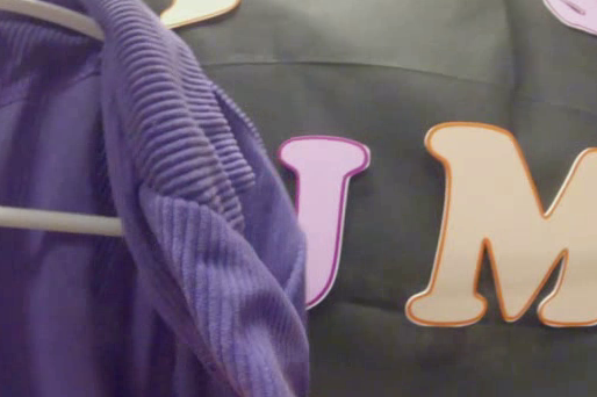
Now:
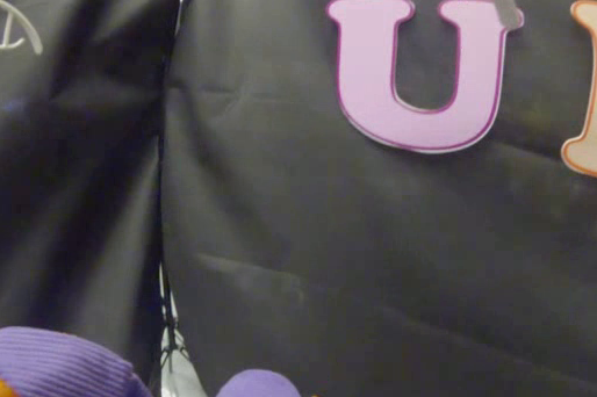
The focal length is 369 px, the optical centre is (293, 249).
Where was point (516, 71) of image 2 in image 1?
[358, 223]
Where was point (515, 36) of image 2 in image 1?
[359, 179]
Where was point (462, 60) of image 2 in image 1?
[302, 216]
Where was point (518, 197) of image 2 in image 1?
[365, 355]
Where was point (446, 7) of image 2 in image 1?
[288, 149]
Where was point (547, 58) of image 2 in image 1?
[393, 203]
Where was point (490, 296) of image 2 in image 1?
out of view
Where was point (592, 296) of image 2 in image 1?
out of view
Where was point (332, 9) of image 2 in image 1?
hidden
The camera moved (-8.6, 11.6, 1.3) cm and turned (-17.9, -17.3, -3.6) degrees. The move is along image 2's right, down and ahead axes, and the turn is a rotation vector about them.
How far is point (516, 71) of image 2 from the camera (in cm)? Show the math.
Same point in image 1: (358, 223)
Lens distortion: too large to triangulate
Depth ≈ 41.1 cm
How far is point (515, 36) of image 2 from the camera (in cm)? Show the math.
Same point in image 1: (359, 179)
Lens distortion: too large to triangulate
Depth ≈ 38.4 cm
